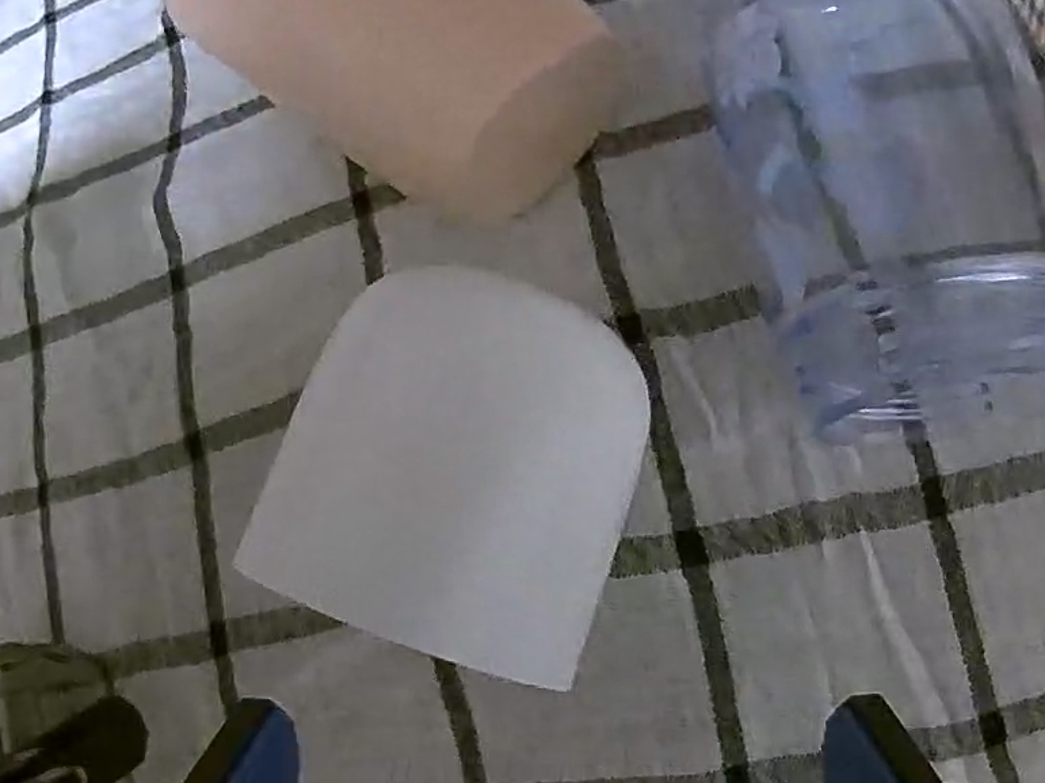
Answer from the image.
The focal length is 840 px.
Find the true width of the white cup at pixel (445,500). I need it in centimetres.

I'd say 6.1 cm.

